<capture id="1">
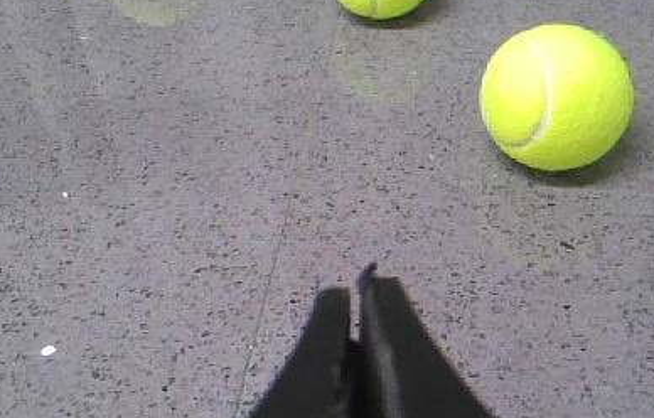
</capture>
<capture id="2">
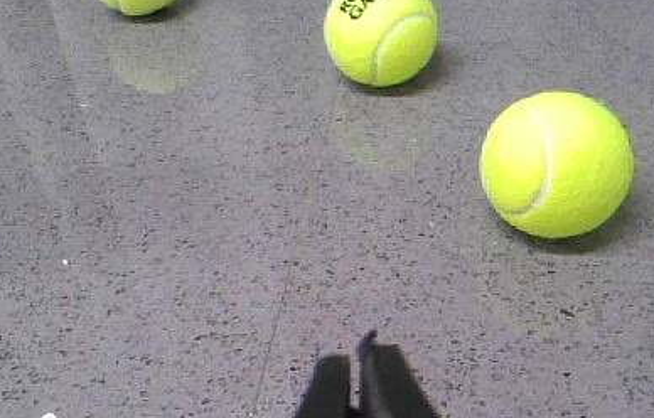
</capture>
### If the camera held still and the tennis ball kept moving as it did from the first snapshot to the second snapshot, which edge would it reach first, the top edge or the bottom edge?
the bottom edge

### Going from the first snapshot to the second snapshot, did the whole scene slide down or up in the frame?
down

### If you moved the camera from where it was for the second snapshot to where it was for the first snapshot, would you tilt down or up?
down

